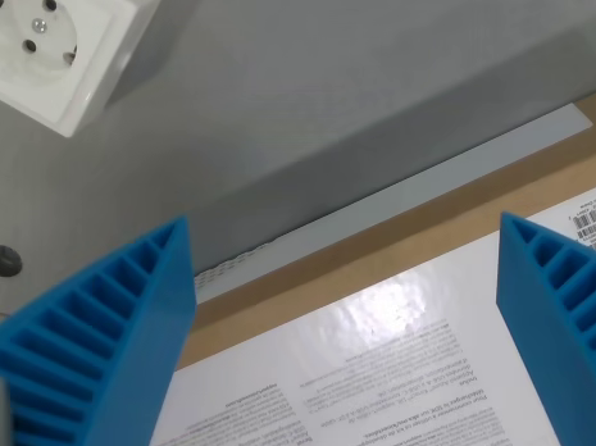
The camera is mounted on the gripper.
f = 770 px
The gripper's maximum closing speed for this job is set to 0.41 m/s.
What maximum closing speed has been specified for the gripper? 0.41 m/s
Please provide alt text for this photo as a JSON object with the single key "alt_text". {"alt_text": "A view past gripper fingers of a glossy printed sheet with a brown border on a grey surface, with part of a power socket in a corner."}
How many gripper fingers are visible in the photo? There are two gripper fingers visible.
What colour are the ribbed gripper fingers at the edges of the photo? The gripper fingers are blue.
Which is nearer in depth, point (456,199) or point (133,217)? Point (456,199)
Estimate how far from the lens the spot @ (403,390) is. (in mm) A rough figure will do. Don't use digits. Three hundred forty-one millimetres
